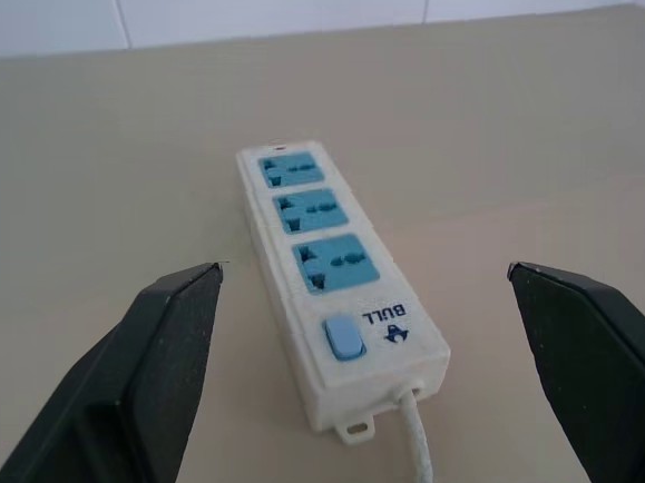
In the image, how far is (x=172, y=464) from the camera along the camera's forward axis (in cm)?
7.1

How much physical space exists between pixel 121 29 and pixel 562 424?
487 millimetres

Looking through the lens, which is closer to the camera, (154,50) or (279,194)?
(279,194)

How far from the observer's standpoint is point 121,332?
0.220 ft

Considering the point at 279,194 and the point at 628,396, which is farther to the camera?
the point at 279,194

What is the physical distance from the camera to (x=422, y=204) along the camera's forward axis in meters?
0.28

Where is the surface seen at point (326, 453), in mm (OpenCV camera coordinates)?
(2, 81, 166)

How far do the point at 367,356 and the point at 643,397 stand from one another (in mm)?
98

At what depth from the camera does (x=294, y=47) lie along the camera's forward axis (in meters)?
0.47

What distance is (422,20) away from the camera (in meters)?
0.52

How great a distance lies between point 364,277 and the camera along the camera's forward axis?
182 mm

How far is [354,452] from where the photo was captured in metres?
0.17

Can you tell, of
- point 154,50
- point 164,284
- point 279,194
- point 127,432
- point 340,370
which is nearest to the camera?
point 127,432

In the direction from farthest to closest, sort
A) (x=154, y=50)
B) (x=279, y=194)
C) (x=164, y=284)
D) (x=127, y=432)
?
(x=154, y=50)
(x=279, y=194)
(x=164, y=284)
(x=127, y=432)

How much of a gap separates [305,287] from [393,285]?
0.04 metres

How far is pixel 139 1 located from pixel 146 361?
1.496 ft

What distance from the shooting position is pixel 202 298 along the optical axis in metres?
0.09

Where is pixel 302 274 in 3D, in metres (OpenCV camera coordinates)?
(-0.008, 0.014, 0.183)

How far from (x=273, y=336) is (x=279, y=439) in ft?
0.16

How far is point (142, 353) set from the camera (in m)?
0.06

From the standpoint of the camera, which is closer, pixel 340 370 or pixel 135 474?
pixel 135 474

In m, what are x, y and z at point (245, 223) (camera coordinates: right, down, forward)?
(-0.046, -0.011, 0.263)

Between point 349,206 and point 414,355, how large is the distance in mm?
88
